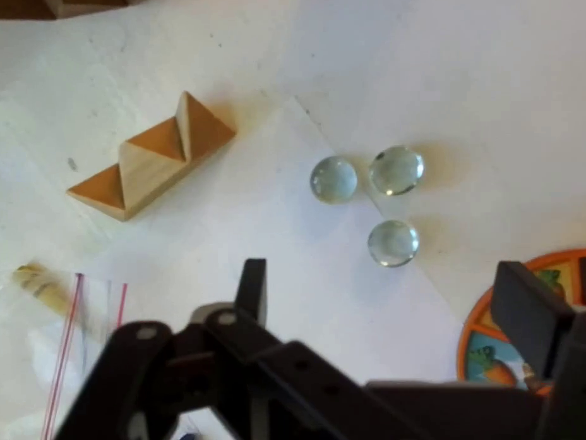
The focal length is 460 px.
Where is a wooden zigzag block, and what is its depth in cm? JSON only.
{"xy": [153, 157], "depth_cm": 16.8}
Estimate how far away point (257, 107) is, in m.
0.178
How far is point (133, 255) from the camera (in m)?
0.203
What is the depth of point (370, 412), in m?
0.077
